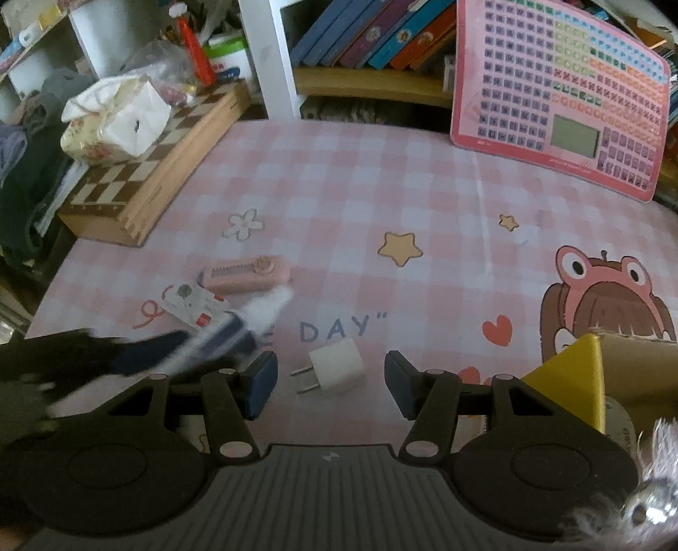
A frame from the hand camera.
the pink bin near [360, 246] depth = Not in this picture
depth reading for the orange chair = Not in the image
3D dist the point at [238, 75] to the wooden chessboard box near [156, 169] = 9.1 inches
pink keyboard toy position in the image = [559, 93]
nearest to cam (the white plug adapter|the point at [546, 388]) = The point at [546, 388]
